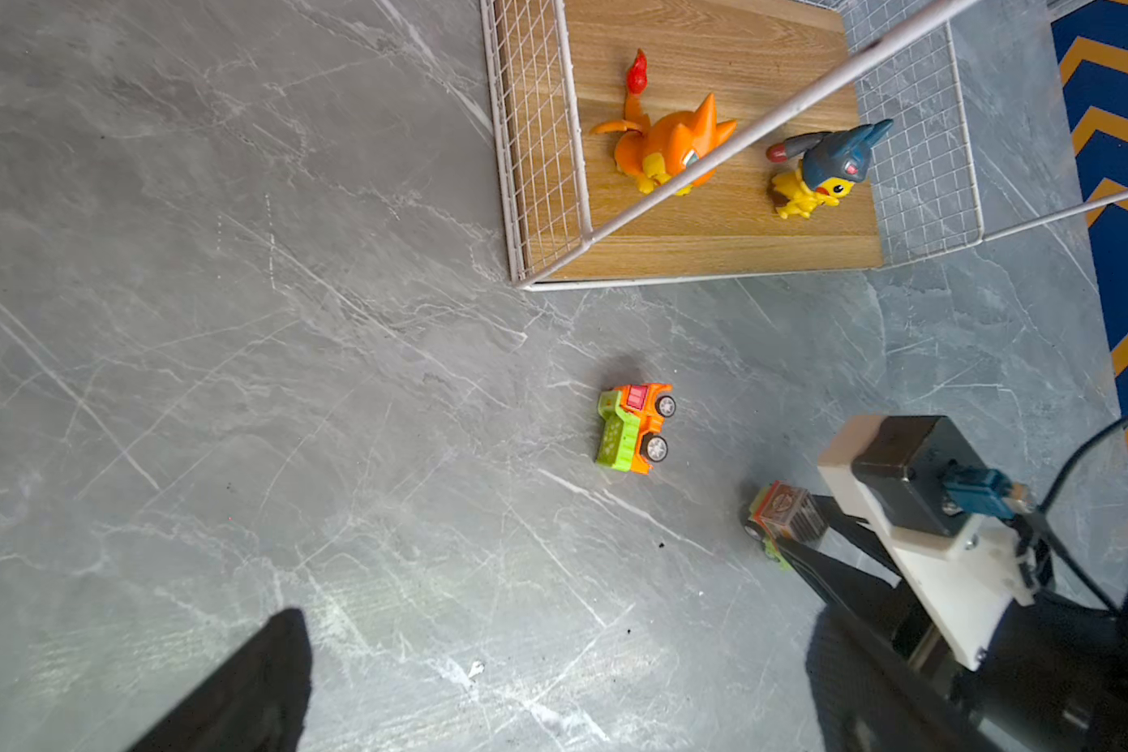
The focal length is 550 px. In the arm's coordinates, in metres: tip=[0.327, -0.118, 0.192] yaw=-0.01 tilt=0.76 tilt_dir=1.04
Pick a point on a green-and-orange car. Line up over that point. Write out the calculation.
Green-and-orange car: pixel (635, 410)
Going straight down, the gripper lands at: (393, 513)
Gap right in the picture ~ 0.117 m
Gap up in the picture ~ 0.045 m
Picture right, in the arm's axes = (cos(yaw), sin(yaw)) = (cos(-0.01), sin(-0.01)) = (1.000, -0.010)
Picture up, in the arm's axes = (-sin(yaw), cos(yaw)) = (0.010, 1.000)
Move = gap right * picture right + gap up * picture up = 0.117 * (1.000, -0.010) + 0.045 * (0.010, 1.000) = (0.117, 0.044) m
Target = tip + move = (0.327, -0.118) + (0.117, 0.044) = (0.444, -0.074) m
Length of the move = sqrt(0.117**2 + 0.044**2) = 0.125 m
Lined up before the move (within 0.02 m)? 0.125 >= 0.02, so no
